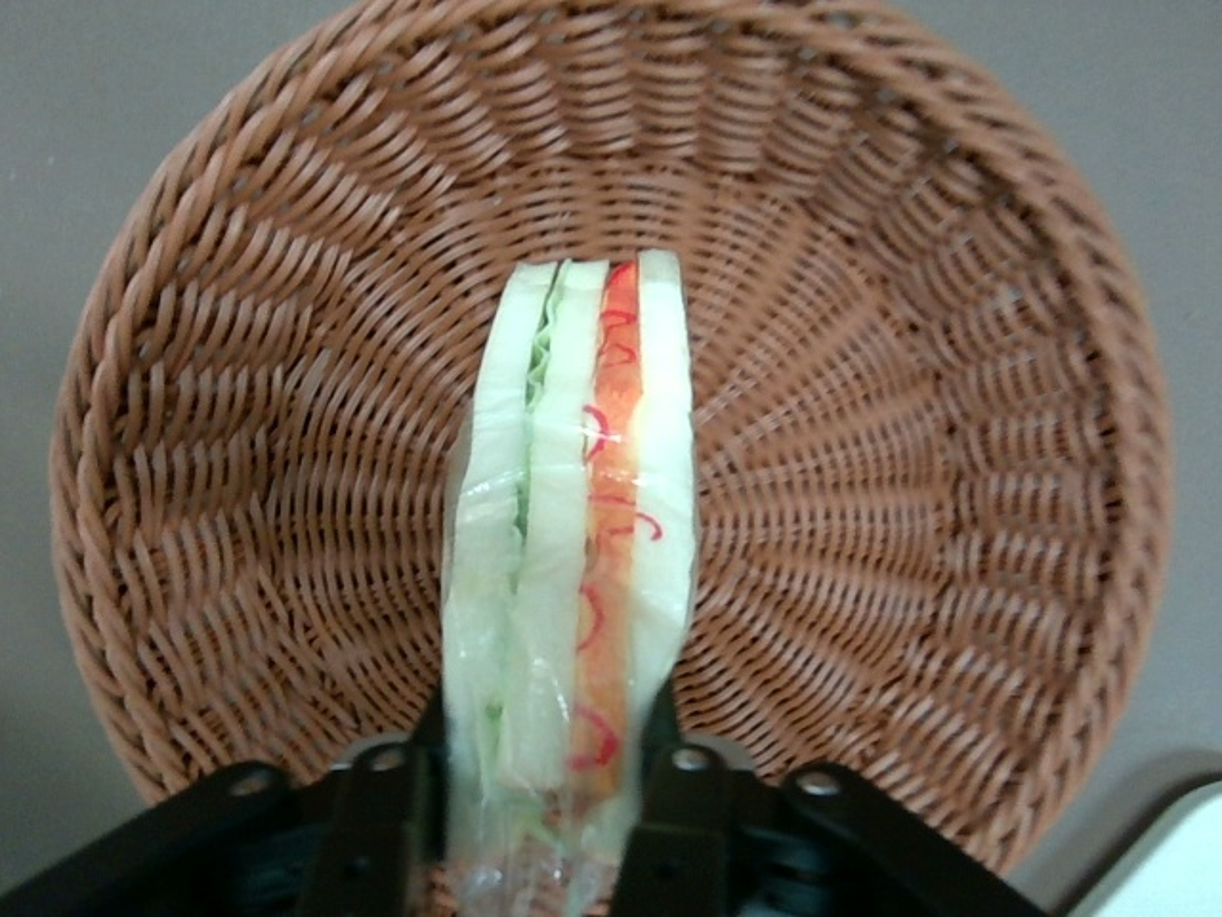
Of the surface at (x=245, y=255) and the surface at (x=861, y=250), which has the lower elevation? the surface at (x=861, y=250)
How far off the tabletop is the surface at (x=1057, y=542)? 0.044 m
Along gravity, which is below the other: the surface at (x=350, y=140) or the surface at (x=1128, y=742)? the surface at (x=1128, y=742)
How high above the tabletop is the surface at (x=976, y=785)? 0.049 m
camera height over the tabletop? 0.245 m
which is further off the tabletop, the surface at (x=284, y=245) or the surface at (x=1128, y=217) the surface at (x=284, y=245)
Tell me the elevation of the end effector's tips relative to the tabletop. 0.089 m
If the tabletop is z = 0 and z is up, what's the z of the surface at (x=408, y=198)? 0.019 m
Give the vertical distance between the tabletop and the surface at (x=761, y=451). 0.016 m
